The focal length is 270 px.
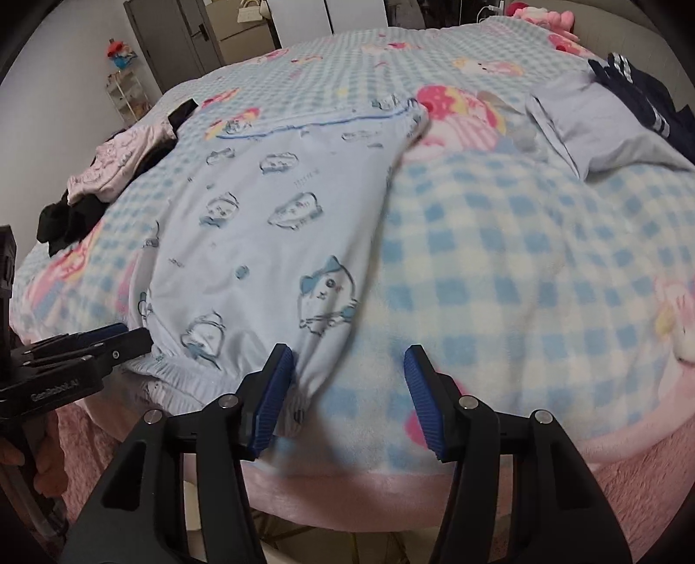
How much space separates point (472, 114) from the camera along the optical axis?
0.235m

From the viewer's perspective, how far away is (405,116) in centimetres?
23.9

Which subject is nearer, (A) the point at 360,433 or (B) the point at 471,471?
(B) the point at 471,471

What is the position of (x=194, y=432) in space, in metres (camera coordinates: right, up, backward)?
(-0.046, -0.045, -0.063)

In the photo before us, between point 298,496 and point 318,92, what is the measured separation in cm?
46.7

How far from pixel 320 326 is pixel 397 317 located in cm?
3.7

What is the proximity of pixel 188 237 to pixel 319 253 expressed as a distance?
0.125 meters

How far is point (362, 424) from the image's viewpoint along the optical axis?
10.7 cm

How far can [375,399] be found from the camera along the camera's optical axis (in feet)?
0.362

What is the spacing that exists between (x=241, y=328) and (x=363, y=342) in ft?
0.216

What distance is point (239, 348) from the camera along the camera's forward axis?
13.1cm

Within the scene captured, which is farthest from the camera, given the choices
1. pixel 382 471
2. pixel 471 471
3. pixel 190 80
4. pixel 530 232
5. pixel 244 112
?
pixel 190 80

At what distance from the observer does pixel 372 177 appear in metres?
0.177

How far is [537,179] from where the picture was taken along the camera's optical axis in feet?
0.492

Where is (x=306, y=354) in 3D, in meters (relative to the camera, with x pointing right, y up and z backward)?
(-0.018, -0.032, -0.120)

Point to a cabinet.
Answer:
(173,39)

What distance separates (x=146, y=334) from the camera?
0.472 feet

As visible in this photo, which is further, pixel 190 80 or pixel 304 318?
pixel 190 80
